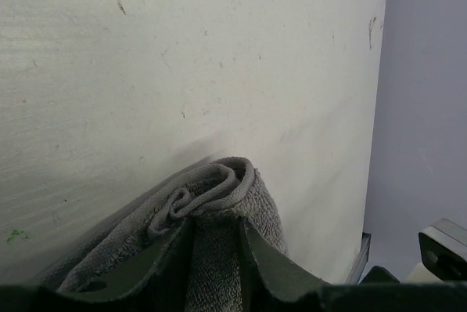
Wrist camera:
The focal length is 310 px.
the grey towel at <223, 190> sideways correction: 0.5 centimeters to the right
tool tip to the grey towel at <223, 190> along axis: 0.9 centimeters
